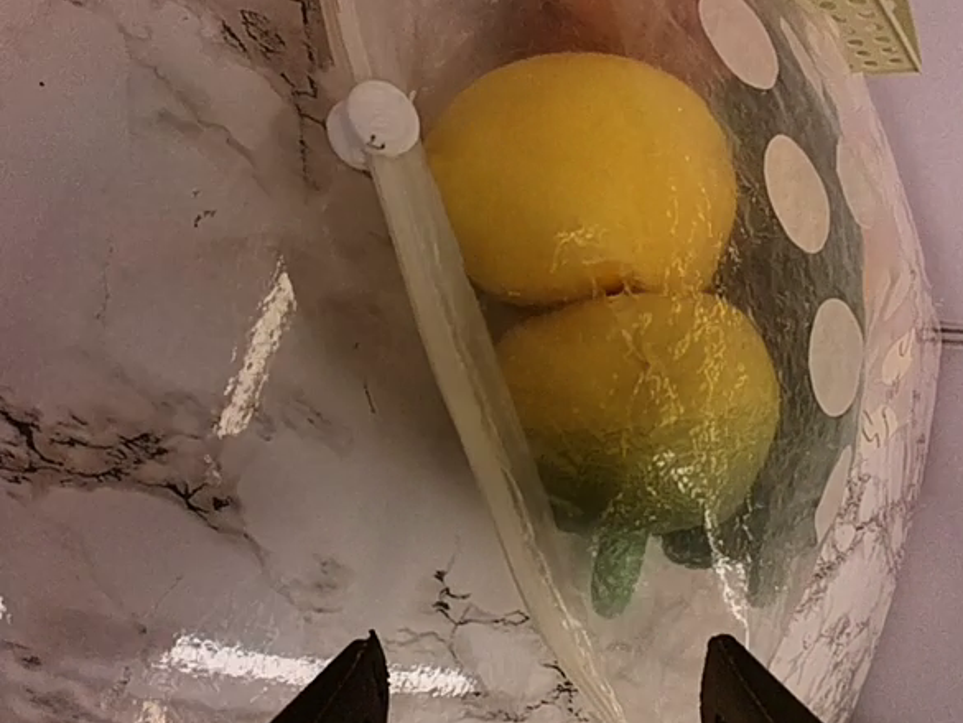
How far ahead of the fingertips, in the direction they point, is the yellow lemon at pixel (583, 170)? 0.047 metres more.
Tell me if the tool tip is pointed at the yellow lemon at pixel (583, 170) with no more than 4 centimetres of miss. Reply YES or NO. NO
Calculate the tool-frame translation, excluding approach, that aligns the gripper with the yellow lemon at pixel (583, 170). Shift 0.008 metres to the right and 0.081 metres up.
